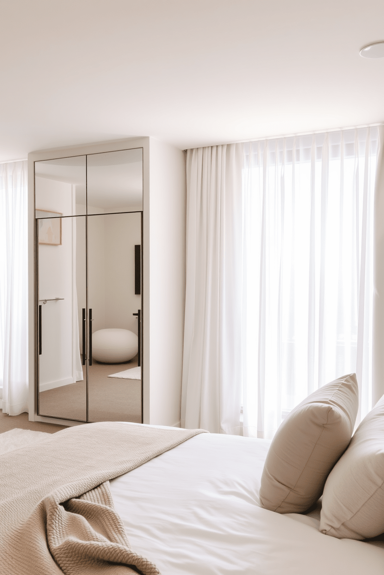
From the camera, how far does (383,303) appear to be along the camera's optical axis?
3.97 metres

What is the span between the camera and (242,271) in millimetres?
4543

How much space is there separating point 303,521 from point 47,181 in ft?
13.4

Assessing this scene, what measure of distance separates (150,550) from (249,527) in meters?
0.32

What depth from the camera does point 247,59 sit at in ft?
9.01

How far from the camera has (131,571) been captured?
4.15ft

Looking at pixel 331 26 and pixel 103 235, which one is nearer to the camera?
pixel 331 26

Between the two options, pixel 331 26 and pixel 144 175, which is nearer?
pixel 331 26

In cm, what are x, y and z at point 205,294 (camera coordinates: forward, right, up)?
(462, 13, -7)

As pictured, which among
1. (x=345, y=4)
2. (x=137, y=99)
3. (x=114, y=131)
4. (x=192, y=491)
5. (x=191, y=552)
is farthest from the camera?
(x=114, y=131)

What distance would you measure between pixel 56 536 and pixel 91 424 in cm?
128

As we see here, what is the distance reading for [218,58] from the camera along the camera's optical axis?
2.74 m

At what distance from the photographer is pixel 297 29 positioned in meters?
2.42

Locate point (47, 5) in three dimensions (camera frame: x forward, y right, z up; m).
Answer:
(2.22, -0.66, 1.28)

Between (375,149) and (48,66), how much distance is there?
8.73 ft

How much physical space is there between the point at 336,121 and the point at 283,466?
10.3 feet

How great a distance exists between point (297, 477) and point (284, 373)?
278 cm

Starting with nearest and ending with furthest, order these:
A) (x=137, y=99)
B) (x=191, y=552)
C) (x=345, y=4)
(x=191, y=552) < (x=345, y=4) < (x=137, y=99)

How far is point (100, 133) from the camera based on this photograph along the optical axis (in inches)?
164

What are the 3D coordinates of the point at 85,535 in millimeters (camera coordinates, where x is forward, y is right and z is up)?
(1415, -307, -716)

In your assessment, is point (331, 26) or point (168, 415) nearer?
point (331, 26)

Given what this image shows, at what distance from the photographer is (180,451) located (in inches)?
89.7

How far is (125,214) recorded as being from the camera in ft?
14.4
